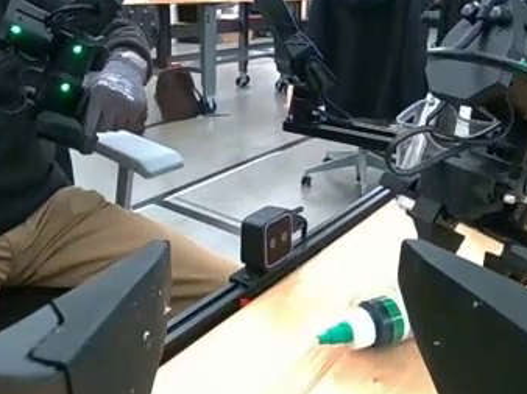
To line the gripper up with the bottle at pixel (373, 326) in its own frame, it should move 8cm right and 17cm down.
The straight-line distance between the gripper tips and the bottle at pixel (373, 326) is 27cm.
